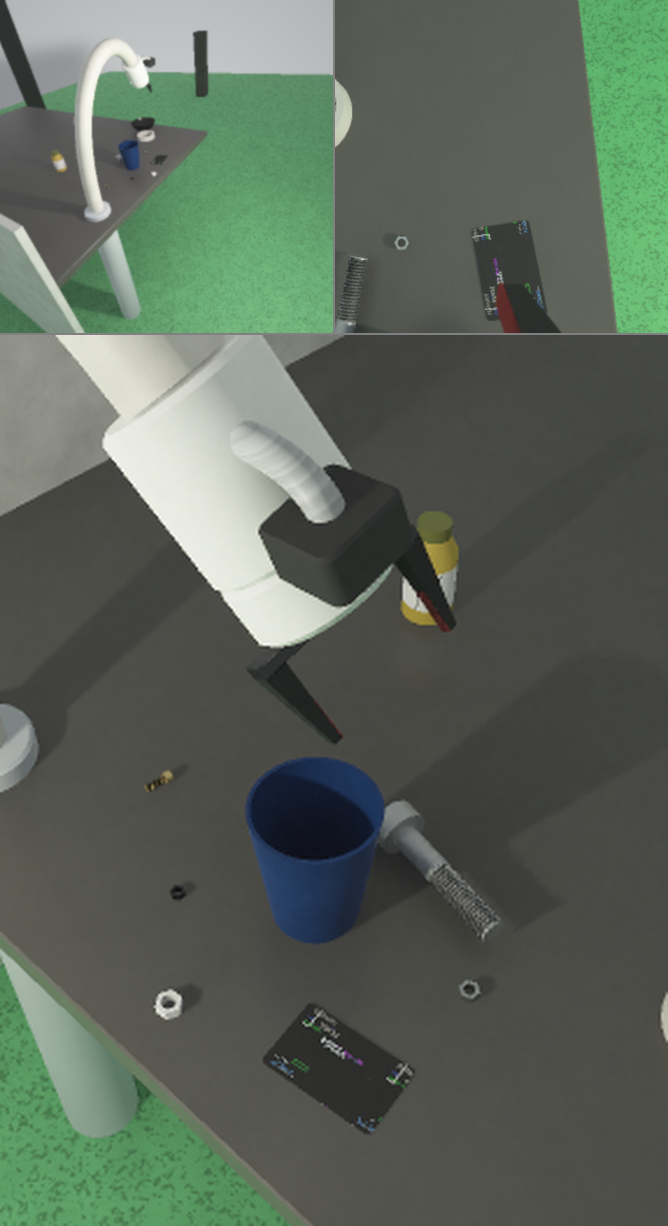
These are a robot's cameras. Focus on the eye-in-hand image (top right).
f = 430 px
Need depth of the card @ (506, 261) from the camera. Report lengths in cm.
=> ~40 cm.
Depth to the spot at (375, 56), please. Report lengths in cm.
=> ~46 cm.
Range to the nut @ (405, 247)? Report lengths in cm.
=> ~40 cm.
